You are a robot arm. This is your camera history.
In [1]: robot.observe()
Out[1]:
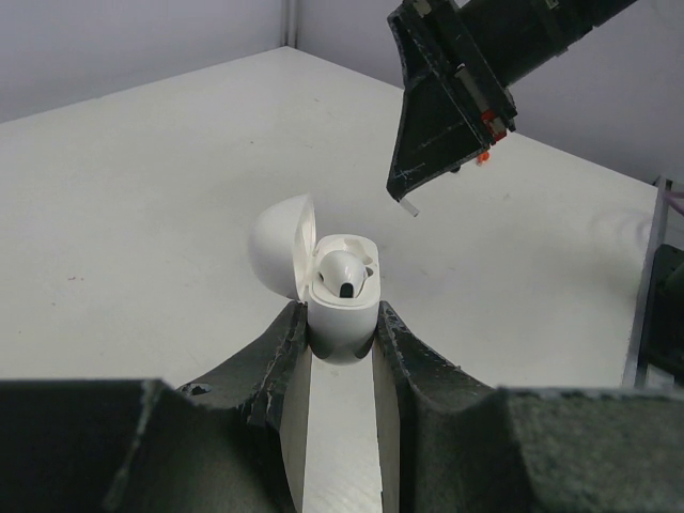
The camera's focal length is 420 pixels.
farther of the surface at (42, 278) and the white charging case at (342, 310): the surface at (42, 278)
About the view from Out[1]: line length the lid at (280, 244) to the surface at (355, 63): 0.80 m
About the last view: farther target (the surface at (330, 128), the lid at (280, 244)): the surface at (330, 128)
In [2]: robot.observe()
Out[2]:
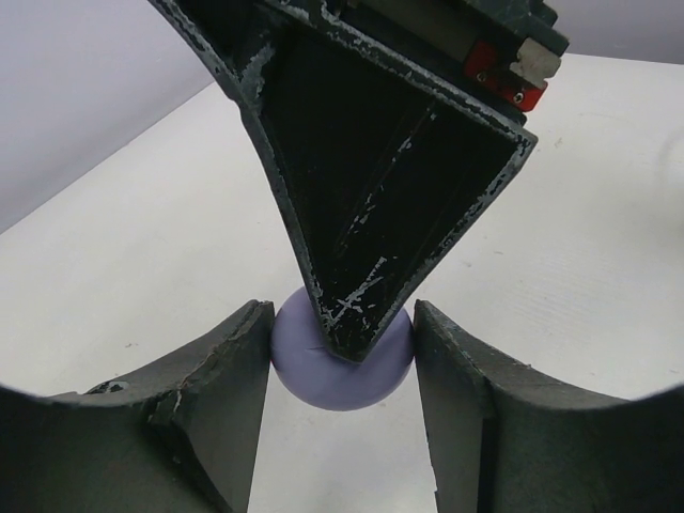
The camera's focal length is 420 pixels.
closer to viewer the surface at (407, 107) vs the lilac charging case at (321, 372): the surface at (407, 107)
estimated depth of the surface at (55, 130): 0.55 m
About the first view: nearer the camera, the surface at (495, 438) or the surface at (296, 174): the surface at (495, 438)
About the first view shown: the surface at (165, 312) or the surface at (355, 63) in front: the surface at (165, 312)
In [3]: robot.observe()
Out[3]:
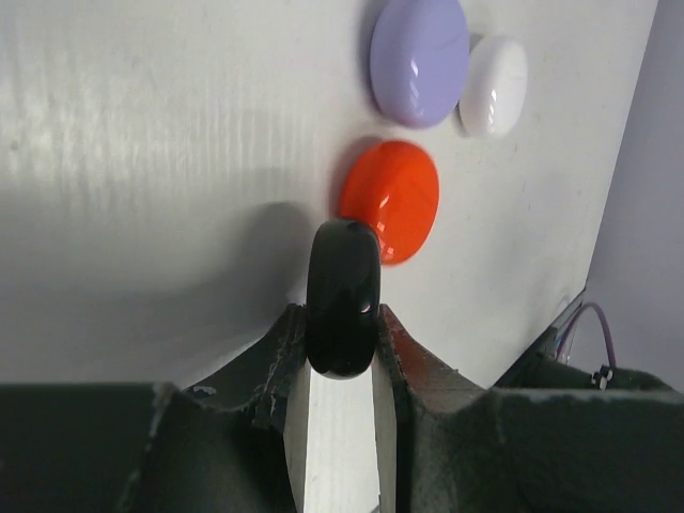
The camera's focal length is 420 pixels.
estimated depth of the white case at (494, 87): 0.19 m
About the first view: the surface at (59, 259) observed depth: 0.36 m
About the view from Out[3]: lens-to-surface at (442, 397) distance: 0.07 m
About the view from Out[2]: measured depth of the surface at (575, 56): 0.56 m
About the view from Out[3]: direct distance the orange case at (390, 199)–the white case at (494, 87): 0.09 m
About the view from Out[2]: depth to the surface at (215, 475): 0.09 m
